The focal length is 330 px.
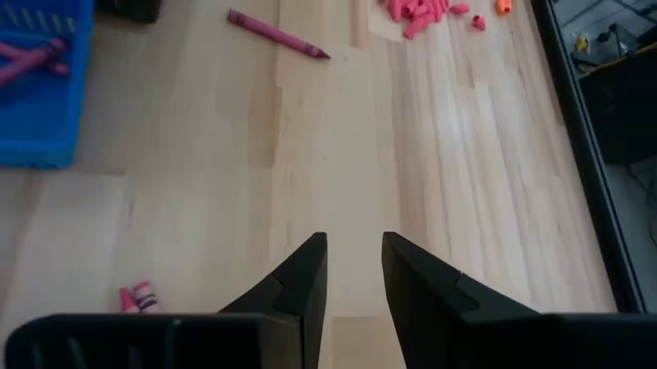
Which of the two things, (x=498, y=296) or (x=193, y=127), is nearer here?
(x=498, y=296)

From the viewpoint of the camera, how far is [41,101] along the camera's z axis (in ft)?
0.650

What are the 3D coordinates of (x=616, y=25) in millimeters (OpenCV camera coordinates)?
(2160, -1199, 2461)

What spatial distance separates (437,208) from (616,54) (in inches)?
117.86

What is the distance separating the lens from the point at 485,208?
32.4 cm

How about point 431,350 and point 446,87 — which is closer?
point 431,350

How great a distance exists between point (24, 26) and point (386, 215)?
0.275 metres

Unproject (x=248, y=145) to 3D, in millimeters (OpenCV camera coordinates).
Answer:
(-57, -30, 245)

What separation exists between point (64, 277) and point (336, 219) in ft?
0.555

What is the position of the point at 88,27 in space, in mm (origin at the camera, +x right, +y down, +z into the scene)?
(-123, -82, 171)

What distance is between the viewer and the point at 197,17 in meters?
0.261

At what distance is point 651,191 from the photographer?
81.44 inches

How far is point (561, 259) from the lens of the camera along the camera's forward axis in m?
0.345

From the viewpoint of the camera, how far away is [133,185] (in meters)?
0.206

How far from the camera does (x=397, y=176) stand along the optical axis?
29.2cm

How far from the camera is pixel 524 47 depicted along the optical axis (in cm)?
45.0

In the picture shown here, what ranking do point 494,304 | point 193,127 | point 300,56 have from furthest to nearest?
point 300,56, point 193,127, point 494,304

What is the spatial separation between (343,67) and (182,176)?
0.175 m

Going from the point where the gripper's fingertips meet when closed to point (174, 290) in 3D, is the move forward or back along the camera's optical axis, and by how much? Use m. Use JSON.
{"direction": "forward", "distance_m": 0.087}

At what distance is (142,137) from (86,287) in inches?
3.73

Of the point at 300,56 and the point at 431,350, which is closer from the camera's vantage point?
the point at 431,350

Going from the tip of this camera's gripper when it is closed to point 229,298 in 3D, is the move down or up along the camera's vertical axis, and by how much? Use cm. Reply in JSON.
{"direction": "down", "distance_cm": 5.2}

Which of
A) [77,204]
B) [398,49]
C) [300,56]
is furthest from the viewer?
[398,49]

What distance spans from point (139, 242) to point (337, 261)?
0.130 m

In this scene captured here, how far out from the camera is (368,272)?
252 millimetres

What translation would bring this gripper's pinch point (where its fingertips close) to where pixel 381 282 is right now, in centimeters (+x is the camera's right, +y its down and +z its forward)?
(3.1, 5.5, 14.5)

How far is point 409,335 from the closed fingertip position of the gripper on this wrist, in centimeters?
3.4
